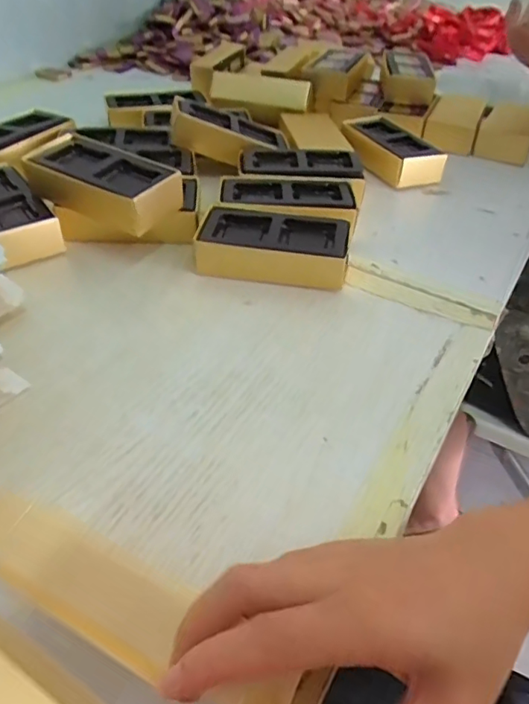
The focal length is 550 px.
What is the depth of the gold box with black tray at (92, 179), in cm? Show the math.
Edges: (26, 154), (178, 211)
Physical size: about 12.8 cm
Size in pixels = sqrt((178 - 26)^2 + (211 - 154)^2) = 162 px
Depth = focal length * physical size / size in pixels = 550 * 12.8 / 162 = 43.5 cm
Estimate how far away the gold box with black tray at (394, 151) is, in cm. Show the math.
Edges: (342, 123), (439, 182)
Physical size: about 12.0 cm
Size in pixels = sqrt((439 - 342)^2 + (182 - 123)^2) = 114 px
Depth = focal length * physical size / size in pixels = 550 * 12.0 / 114 = 57.9 cm
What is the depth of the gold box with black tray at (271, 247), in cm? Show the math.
Edges: (194, 238), (347, 256)
Physical size: about 12.0 cm
Size in pixels = sqrt((347 - 194)^2 + (256 - 238)^2) = 154 px
Depth = focal length * physical size / size in pixels = 550 * 12.0 / 154 = 42.9 cm
